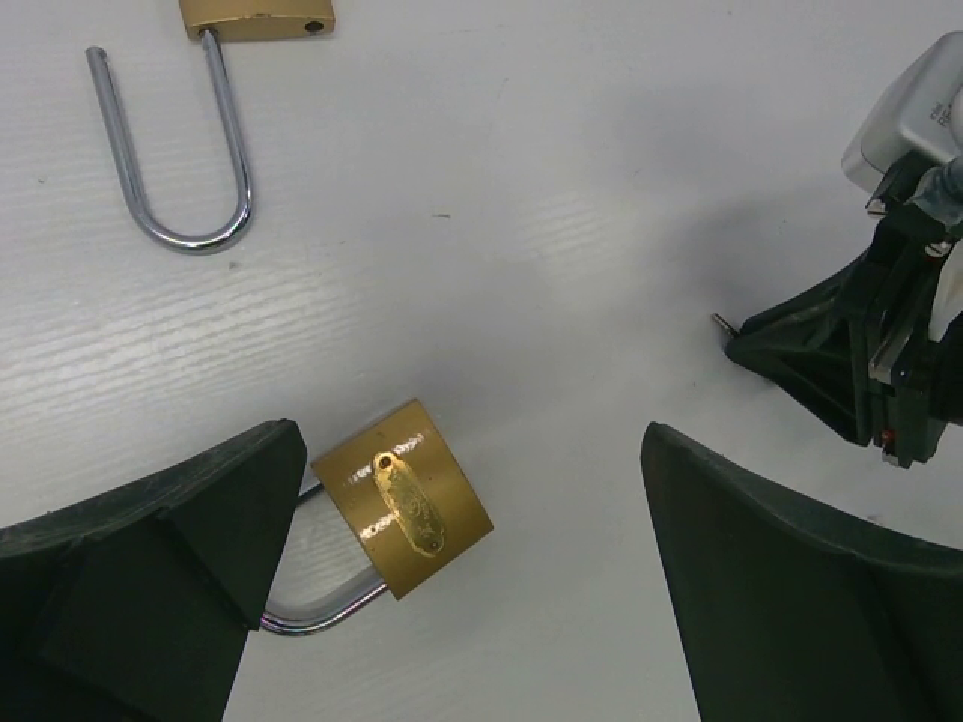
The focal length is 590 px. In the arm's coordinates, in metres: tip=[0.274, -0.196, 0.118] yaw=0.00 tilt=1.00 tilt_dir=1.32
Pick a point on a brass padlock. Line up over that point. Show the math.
Brass padlock: pixel (396, 482)
Where the gripper would land: (394, 418)
Error right in the picture ≈ 0.001 m
Error up in the picture ≈ -0.025 m
Picture right, in the arm's axes = (cos(yaw), sin(yaw)) = (cos(0.00), sin(0.00)) = (1.000, 0.000)
Picture up, in the arm's axes = (-sin(yaw), cos(yaw)) = (0.000, 1.000)
Move = error right × picture right + error up × picture up = 0.001 × (1.000, 0.000) + (-0.025) × (0.000, 1.000) = (0.001, -0.025) m
New position = tip + move = (0.274, -0.196) + (0.001, -0.025) = (0.275, -0.221) m
Distance to move = √(0.001² + (-0.025)²) = 0.025 m
Lined up before moving (within 0.02 m)? 0.025 ≥ 0.02, so no
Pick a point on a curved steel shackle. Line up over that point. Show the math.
Curved steel shackle: pixel (215, 241)
Where the gripper would land: (394, 418)
Error right in the picture ≈ -0.069 m
Error up in the picture ≈ 0.068 m
Picture right, in the arm's axes = (cos(yaw), sin(yaw)) = (cos(0.00), sin(0.00)) = (1.000, 0.000)
Picture up, in the arm's axes = (-sin(yaw), cos(yaw)) = (0.000, 1.000)
Move = error right × picture right + error up × picture up = -0.069 × (1.000, 0.000) + 0.068 × (0.000, 1.000) = (-0.069, 0.068) m
New position = tip + move = (0.274, -0.196) + (-0.069, 0.068) = (0.205, -0.128) m
Distance to move = √((-0.069)² + 0.068²) = 0.097 m
Lined up before moving (within 0.02 m)? 0.097 ≥ 0.02, so no
